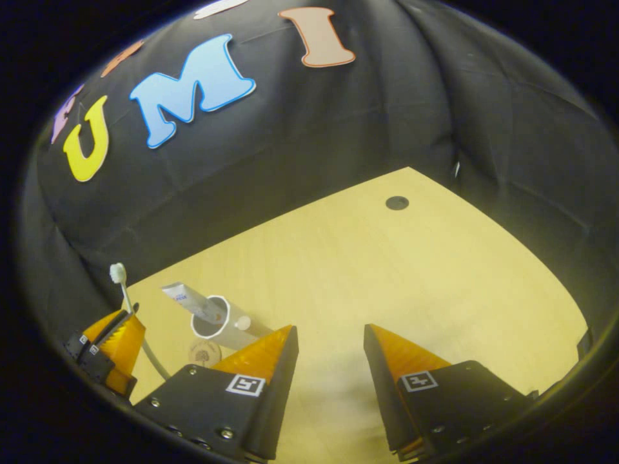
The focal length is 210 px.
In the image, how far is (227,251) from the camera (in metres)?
0.525

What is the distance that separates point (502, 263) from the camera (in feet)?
0.759

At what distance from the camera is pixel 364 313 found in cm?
28.4

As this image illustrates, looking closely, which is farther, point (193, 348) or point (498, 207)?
point (498, 207)

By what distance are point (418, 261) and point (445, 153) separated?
0.519 metres

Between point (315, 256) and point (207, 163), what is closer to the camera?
point (315, 256)

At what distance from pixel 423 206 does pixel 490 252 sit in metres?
0.200

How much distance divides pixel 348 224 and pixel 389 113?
431 mm

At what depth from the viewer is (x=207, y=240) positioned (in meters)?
0.605

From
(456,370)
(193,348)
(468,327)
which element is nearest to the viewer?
(456,370)

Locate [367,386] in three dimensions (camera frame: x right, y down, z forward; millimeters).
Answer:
(71, 231, 191)

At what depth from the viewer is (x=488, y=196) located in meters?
0.438

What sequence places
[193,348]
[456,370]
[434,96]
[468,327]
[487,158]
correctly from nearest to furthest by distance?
[456,370] < [468,327] < [193,348] < [487,158] < [434,96]

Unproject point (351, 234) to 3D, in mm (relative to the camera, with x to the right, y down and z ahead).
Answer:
(89, 5, 430)

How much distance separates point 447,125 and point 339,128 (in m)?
0.376

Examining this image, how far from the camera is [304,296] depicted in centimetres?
34.7

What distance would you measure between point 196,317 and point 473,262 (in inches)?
18.03

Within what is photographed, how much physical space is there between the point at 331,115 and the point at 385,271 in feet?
1.553

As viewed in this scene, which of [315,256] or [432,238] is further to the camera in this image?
[315,256]

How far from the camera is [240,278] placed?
0.432m

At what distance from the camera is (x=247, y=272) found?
44.2cm

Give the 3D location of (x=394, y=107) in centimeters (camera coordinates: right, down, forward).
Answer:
(24.9, -44.3, 48.9)

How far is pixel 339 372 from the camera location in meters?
0.221
